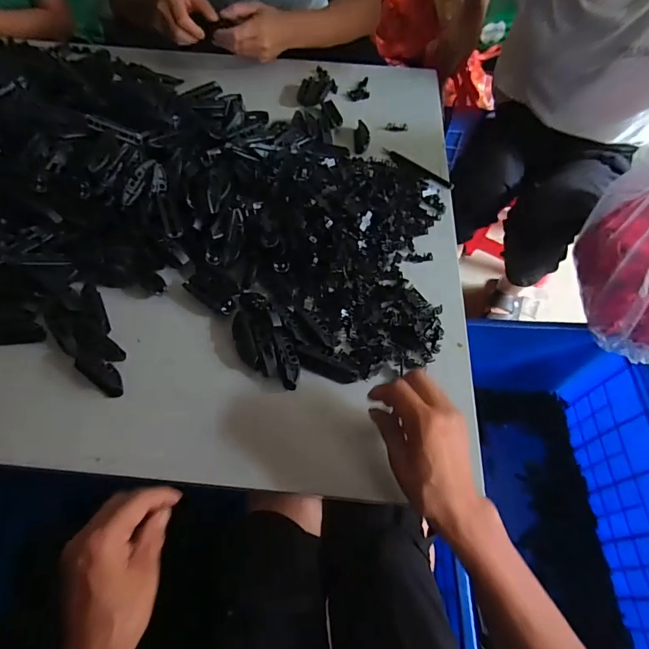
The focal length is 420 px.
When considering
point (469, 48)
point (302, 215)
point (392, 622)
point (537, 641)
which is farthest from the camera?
point (469, 48)

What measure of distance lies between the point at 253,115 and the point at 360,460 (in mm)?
578

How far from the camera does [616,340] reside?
28.75 inches

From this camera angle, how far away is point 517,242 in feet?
3.049

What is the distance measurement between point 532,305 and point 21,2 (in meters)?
1.510

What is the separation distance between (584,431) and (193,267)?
35.20 inches

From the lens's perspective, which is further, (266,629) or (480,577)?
(266,629)

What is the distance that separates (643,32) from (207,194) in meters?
0.756

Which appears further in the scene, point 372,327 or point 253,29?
point 253,29

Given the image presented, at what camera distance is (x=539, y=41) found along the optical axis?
823 mm

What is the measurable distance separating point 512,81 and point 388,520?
3.139ft

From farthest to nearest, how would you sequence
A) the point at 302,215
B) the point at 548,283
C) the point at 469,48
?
1. the point at 548,283
2. the point at 469,48
3. the point at 302,215

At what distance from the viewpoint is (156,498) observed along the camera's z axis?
1.139 feet

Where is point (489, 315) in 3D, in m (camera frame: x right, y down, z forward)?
(0.457, -0.025, 1.165)

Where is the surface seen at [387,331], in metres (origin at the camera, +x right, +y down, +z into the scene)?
(0.073, 0.008, 0.487)

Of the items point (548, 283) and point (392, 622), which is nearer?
point (392, 622)

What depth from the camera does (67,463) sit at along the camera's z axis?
0.403 m

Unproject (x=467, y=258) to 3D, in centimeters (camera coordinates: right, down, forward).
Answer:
(44.3, -20.3, 130.7)

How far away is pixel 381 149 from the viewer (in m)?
0.670

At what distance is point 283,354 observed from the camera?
44.8 centimetres

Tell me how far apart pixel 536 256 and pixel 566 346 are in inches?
8.06

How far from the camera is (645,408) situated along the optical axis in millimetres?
761

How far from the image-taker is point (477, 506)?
33.3 cm
